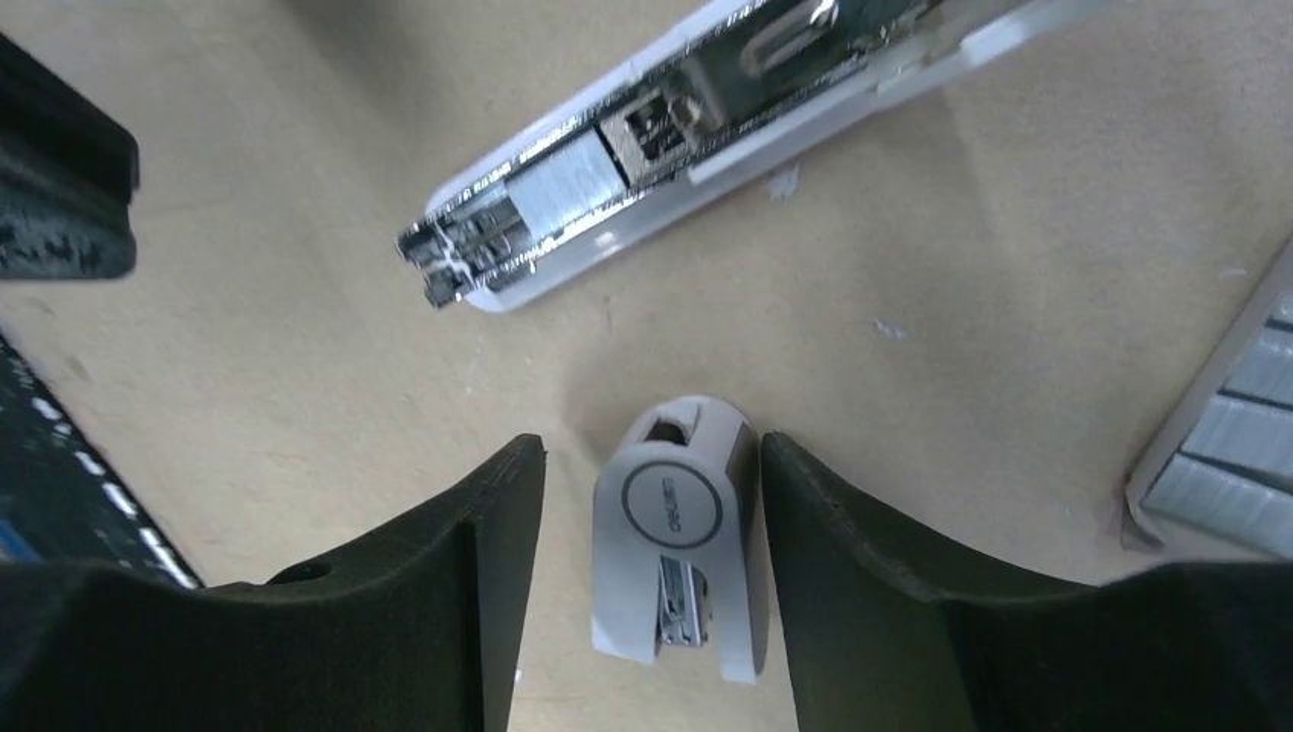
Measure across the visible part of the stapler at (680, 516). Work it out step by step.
True span ≈ 5.7 cm
Edge pixels: (679, 645), (682, 398)
Apparent span = √((682 − 679)² + (645 − 398)²) = 247 px
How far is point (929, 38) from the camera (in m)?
0.081
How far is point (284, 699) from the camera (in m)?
0.053
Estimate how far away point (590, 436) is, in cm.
16.3
